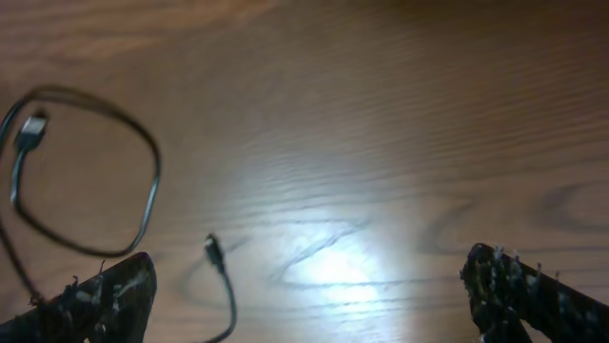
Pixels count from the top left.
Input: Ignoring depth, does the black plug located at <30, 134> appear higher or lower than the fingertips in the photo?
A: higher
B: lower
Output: A: higher
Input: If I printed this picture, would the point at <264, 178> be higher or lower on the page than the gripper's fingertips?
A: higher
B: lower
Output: A: higher
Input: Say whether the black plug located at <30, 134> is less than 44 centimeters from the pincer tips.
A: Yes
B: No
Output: A: Yes
